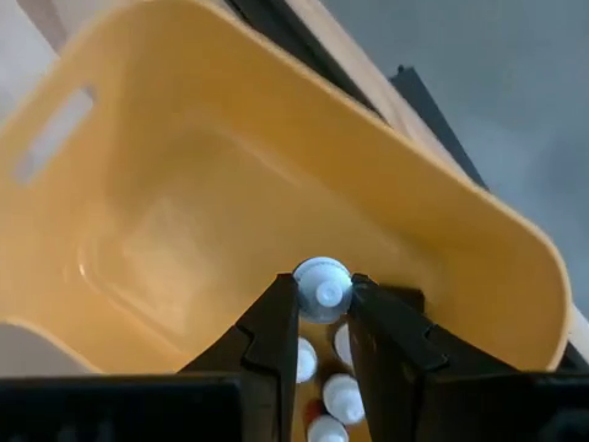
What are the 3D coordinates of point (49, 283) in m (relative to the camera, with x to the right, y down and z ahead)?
(-0.115, 0.029, 0.183)

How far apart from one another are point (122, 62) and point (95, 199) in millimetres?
74

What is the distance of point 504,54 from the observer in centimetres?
115.5

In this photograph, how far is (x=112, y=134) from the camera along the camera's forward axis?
186 millimetres

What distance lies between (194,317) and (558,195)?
1.214m

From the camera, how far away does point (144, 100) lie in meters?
0.188

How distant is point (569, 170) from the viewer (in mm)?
1128

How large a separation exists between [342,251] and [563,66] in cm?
129.9

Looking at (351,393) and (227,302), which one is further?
(227,302)

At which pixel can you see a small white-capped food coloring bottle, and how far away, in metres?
(320, 285), 0.104 metres

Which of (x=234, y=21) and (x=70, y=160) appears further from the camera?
(x=70, y=160)

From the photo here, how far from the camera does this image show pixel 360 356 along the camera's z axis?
0.089 metres

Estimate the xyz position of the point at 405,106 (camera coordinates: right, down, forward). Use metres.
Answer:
(0.065, -0.068, 0.235)

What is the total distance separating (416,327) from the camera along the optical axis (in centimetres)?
7.4

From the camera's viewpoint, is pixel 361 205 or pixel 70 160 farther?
pixel 361 205

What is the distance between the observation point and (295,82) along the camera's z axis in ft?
0.496

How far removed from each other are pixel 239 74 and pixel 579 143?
50.80 inches

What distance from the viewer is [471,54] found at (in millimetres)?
1149
